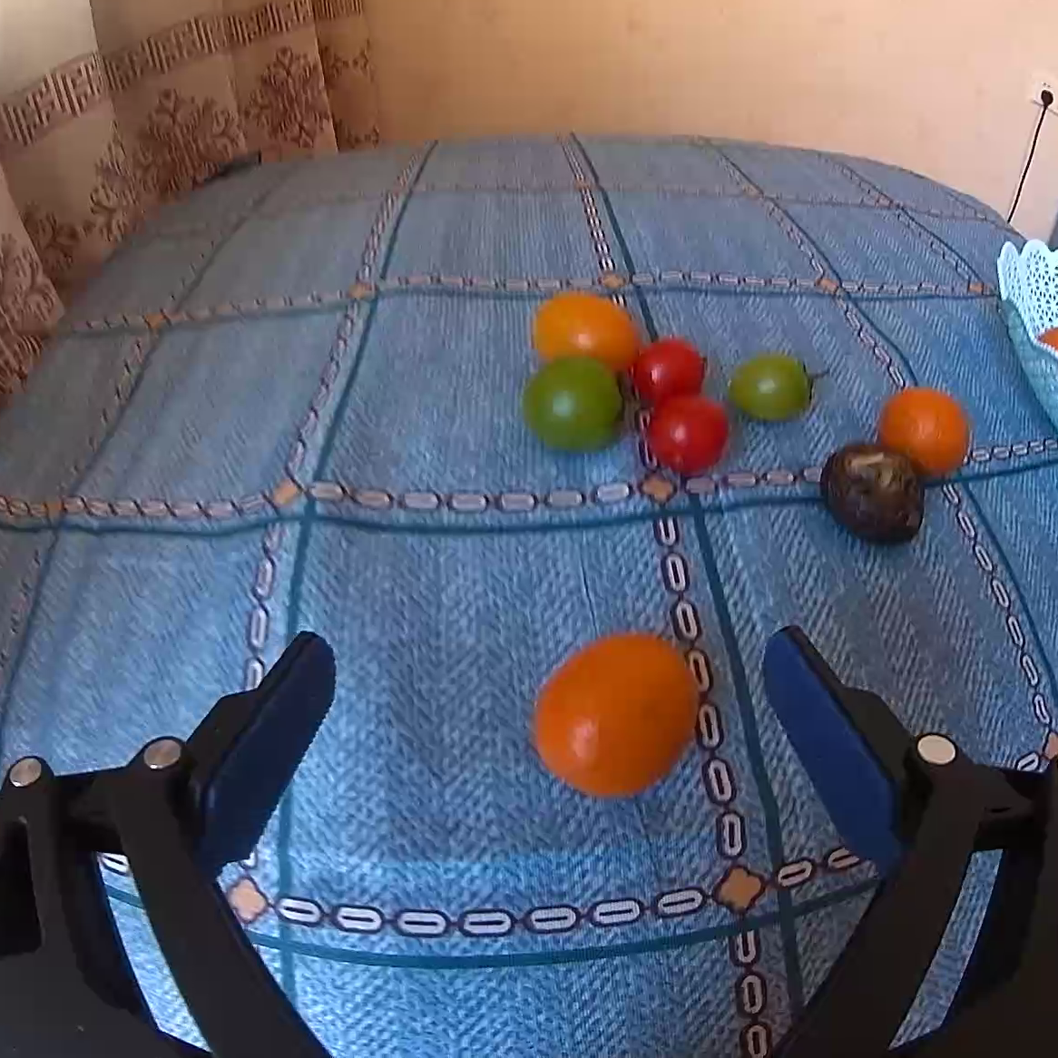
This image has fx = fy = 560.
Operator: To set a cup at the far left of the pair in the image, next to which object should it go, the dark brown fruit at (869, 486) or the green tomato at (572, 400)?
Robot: the green tomato
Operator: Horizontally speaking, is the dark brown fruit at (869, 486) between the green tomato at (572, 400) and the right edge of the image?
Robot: yes
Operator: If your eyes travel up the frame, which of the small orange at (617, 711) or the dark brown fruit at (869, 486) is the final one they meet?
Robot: the dark brown fruit
